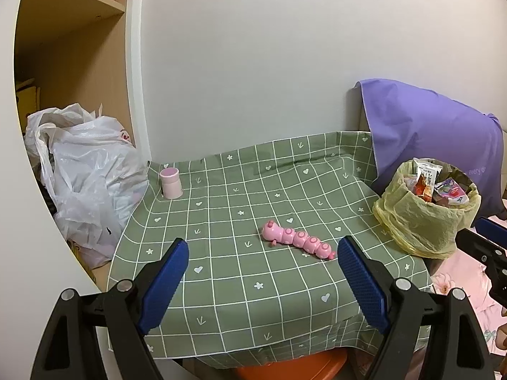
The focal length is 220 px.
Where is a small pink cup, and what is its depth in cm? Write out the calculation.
Position in the image: (170, 178)
Endpoints: (167, 167), (174, 199)
Span in the image = sqrt((174 - 167)^2 + (199 - 167)^2) = 33 px
Physical span ≈ 8.2 cm
Depth = focal length * physical span / span in the image = 220 * 8.2 / 33 = 54.7 cm
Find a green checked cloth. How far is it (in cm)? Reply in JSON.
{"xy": [229, 214], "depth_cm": 48.2}
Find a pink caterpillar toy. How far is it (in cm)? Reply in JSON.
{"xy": [298, 241], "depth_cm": 39.0}
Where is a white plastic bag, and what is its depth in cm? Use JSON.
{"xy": [85, 178], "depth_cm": 28.3}
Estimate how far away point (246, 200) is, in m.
0.53
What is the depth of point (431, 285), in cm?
32.3
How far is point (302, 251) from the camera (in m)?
0.39
